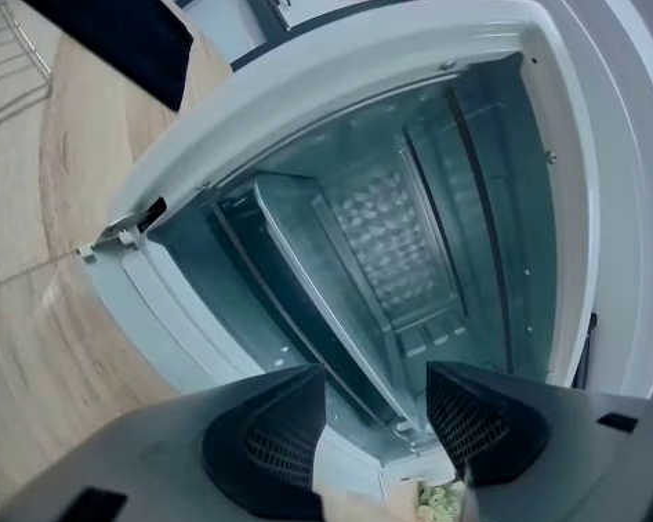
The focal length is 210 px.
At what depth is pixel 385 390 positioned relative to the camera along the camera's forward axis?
0.152 meters

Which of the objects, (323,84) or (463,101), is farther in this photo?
(463,101)

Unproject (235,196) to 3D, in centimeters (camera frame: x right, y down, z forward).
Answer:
(-6.1, -4.2, 13.4)

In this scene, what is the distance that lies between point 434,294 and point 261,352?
0.315m

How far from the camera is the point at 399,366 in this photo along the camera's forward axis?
28.2 centimetres

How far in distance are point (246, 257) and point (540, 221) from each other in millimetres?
204

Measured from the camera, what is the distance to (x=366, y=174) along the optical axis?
29.6 cm

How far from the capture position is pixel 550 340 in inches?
4.10

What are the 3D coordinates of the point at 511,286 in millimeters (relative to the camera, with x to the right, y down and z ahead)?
(158, 23, 136)

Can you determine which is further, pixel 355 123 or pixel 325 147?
pixel 325 147

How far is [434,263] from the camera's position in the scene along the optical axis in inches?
12.91

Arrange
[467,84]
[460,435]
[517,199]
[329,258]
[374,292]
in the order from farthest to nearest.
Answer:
[374,292]
[329,258]
[517,199]
[467,84]
[460,435]

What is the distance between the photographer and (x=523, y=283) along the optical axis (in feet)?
0.395

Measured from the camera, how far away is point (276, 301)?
16.9cm

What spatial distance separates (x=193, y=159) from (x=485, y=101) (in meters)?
0.152

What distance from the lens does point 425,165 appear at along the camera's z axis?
0.752 ft

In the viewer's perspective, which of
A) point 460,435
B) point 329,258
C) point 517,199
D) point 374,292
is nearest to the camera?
point 460,435

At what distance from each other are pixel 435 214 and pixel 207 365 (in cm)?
28.6

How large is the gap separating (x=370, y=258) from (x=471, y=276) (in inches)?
6.43

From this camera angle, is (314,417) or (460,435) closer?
(460,435)

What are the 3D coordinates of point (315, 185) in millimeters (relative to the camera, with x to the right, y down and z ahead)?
(-17, -104, 284)

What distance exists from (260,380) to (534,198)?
167 millimetres

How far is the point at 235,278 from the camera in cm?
16.3
